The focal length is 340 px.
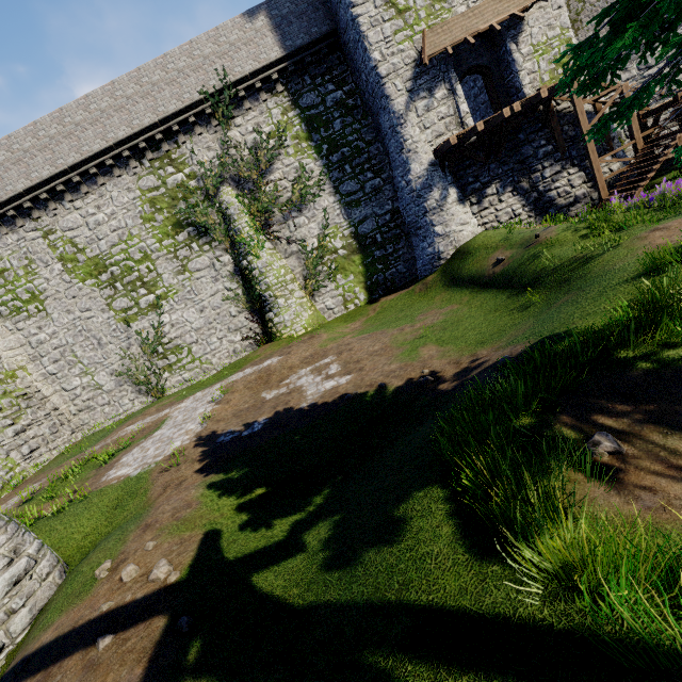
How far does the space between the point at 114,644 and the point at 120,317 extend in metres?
19.5

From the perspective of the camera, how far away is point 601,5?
18047 millimetres

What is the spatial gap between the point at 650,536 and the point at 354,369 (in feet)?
31.4

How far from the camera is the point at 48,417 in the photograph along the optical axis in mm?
19766

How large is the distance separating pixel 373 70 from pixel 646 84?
16929 millimetres

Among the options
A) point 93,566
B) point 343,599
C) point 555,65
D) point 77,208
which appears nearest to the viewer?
point 343,599

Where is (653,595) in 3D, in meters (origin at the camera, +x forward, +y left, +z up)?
(2.17, -1.99, -1.62)

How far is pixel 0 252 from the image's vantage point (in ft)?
62.3

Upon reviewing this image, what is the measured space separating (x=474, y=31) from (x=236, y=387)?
19640mm

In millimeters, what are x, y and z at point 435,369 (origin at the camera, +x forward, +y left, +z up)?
(9289, -2569, -769)

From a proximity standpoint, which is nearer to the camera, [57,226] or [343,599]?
[343,599]

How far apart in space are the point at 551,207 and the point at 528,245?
24.1 ft

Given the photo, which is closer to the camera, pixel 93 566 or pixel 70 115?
pixel 93 566

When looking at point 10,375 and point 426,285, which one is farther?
point 10,375

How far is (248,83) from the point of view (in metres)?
18.1

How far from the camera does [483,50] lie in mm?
17281

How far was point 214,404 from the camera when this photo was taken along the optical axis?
567 inches

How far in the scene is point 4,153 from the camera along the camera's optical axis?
17656 millimetres

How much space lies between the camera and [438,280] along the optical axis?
1750 cm

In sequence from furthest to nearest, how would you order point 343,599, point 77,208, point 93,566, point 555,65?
1. point 77,208
2. point 555,65
3. point 93,566
4. point 343,599

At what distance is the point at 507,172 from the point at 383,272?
8.40 metres

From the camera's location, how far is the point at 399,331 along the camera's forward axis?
47.0 feet

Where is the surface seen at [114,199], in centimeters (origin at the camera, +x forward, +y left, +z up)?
(1900, 1262, 787)
